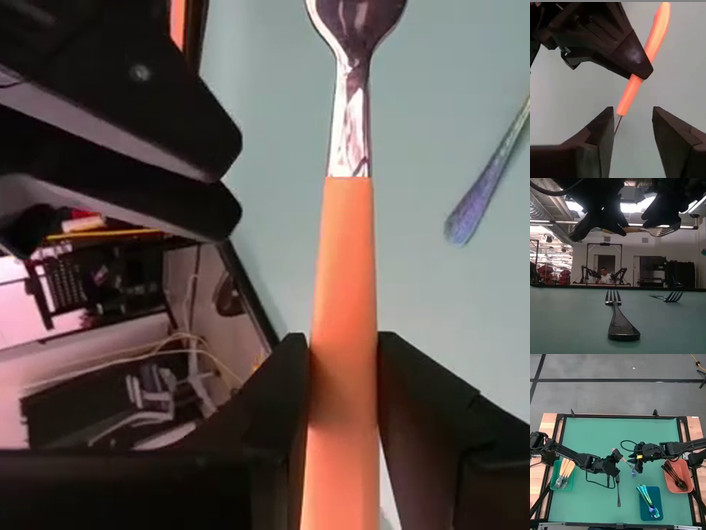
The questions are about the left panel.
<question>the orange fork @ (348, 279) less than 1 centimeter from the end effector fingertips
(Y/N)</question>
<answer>N</answer>
